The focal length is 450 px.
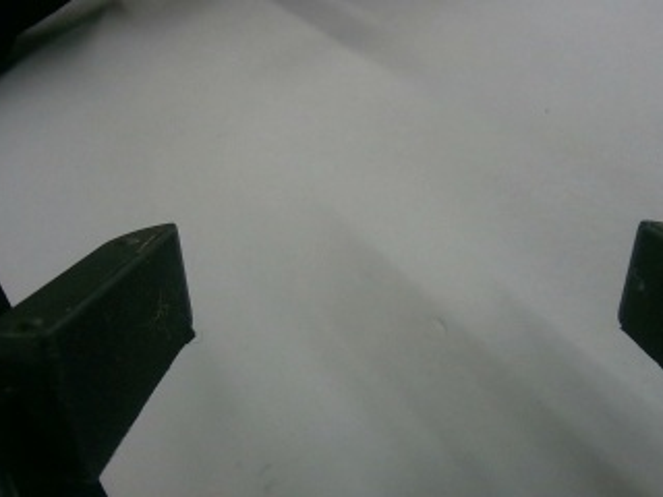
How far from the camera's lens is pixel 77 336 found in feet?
0.21

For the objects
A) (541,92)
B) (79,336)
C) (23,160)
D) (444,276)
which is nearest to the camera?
(79,336)

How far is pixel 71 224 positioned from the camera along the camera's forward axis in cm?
19.5

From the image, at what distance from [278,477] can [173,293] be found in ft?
0.22

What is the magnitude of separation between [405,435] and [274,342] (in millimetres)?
49

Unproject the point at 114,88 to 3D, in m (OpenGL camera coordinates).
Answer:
(-0.107, 0.080, -0.233)

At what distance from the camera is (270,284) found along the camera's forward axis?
0.15 metres

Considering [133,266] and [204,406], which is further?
[204,406]

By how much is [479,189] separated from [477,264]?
1.10 inches

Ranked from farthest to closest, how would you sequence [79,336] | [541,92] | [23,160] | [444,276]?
[23,160], [541,92], [444,276], [79,336]

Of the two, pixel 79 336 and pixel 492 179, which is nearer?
pixel 79 336

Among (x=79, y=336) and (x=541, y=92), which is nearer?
(x=79, y=336)

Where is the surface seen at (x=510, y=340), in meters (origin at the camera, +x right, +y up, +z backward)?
(0.051, -0.026, -0.123)

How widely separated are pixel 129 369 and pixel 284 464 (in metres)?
0.07

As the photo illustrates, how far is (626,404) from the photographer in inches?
4.22

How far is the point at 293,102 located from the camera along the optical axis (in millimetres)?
194

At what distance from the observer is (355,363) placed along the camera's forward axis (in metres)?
0.13

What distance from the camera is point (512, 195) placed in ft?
0.47

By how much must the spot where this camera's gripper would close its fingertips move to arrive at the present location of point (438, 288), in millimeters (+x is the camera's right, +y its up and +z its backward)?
(14, -6, -26)

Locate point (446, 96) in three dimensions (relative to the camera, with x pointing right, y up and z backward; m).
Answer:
(0.045, 0.059, -0.172)

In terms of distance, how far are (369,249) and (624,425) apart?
87mm

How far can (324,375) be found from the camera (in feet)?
0.44

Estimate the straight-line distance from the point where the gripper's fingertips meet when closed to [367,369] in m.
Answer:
0.04

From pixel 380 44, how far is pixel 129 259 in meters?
0.16

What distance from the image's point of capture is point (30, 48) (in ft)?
0.90

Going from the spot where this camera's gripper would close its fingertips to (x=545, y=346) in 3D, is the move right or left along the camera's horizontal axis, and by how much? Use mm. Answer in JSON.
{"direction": "right", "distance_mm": 40}

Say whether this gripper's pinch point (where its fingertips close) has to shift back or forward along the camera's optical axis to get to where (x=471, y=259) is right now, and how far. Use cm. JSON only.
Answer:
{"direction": "forward", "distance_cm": 2.7}
